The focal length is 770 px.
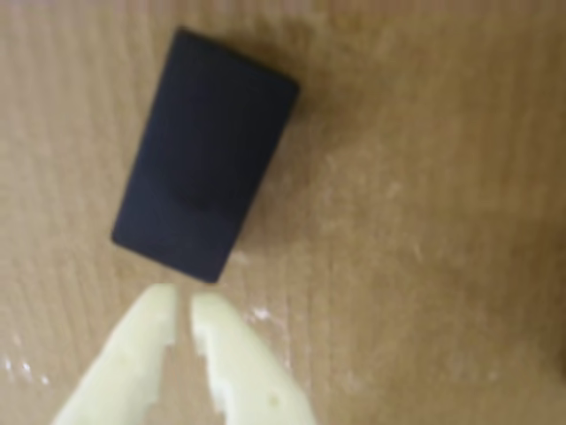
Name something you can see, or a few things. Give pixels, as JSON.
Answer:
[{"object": "black rectangular block", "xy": [205, 157]}]

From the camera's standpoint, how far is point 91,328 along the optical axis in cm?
14.9

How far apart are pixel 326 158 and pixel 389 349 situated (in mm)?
43

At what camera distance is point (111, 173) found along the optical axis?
0.133m

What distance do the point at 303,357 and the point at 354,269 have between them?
0.022m

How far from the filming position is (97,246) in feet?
0.461

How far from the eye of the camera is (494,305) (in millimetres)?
144

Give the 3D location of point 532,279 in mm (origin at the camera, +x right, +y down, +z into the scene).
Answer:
(46, 14, 142)

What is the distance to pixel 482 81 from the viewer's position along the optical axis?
0.125 metres

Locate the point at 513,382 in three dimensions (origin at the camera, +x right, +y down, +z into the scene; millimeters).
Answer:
(46, 36, 152)

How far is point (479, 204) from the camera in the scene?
0.442ft

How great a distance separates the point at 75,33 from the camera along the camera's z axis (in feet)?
0.398

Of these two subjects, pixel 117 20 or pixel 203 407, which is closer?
pixel 117 20

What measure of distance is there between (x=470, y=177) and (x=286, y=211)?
0.033m

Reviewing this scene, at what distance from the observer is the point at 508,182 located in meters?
0.133

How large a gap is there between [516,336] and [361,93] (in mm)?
59
